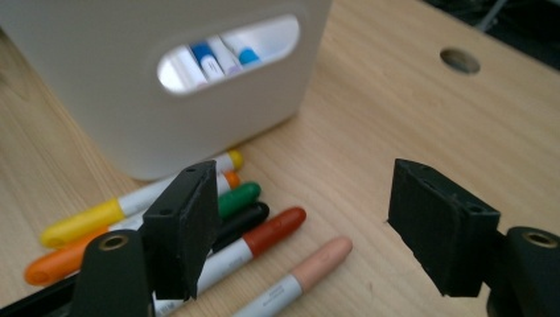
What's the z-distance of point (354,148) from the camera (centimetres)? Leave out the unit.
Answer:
25
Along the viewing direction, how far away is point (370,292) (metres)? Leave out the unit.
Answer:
0.19
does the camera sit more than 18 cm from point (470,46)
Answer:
yes
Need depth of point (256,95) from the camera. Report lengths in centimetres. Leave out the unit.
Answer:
19
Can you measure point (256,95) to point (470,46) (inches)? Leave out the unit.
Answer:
13
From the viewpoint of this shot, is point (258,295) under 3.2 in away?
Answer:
no
